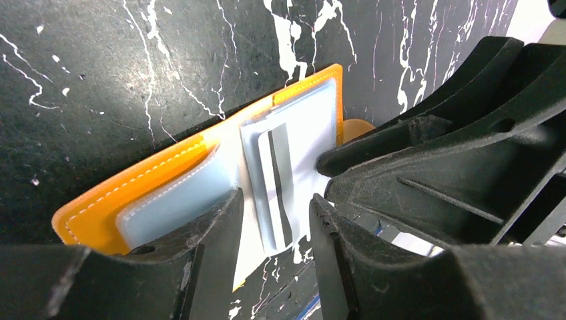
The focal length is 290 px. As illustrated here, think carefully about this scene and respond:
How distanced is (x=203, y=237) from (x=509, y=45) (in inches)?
6.84

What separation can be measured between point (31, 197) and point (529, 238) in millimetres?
200

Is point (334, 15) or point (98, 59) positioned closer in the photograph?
point (98, 59)

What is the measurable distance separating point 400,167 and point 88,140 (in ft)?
0.42

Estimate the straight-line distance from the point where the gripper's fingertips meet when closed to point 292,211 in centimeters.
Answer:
2.9

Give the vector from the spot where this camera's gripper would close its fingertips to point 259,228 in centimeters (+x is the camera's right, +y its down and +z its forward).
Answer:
(-0.8, 2.0, 1.6)

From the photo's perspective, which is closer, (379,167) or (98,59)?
(98,59)

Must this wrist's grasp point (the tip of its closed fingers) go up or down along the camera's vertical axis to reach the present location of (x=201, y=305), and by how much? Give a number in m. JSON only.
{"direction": "down", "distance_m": 0.019}

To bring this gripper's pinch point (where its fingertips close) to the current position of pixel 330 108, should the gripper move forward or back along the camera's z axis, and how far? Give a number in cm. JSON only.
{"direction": "forward", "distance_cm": 2.1}

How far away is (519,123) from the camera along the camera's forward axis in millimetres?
114

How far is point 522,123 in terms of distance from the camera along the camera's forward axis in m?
0.11

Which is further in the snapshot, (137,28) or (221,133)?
(221,133)

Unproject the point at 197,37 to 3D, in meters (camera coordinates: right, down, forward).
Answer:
(-0.030, -0.047, 0.107)

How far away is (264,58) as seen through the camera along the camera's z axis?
0.438 ft

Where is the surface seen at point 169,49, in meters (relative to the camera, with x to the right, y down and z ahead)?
(-0.038, -0.040, 0.101)

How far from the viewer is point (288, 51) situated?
0.467 feet

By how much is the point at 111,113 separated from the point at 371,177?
0.11 metres

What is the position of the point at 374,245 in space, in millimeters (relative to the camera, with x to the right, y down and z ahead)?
(27, 23, 80)

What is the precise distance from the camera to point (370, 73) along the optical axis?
20.6 cm

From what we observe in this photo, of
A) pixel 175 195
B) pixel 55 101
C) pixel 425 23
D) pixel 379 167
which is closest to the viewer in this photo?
pixel 55 101

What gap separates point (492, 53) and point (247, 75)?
0.13m

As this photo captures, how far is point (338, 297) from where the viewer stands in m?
0.08

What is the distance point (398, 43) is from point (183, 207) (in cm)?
20.0

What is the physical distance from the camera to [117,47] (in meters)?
0.09

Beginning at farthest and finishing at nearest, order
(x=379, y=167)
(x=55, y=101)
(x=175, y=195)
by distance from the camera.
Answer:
(x=379, y=167)
(x=175, y=195)
(x=55, y=101)

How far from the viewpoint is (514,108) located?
119mm

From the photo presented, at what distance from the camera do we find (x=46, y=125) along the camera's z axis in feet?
0.28
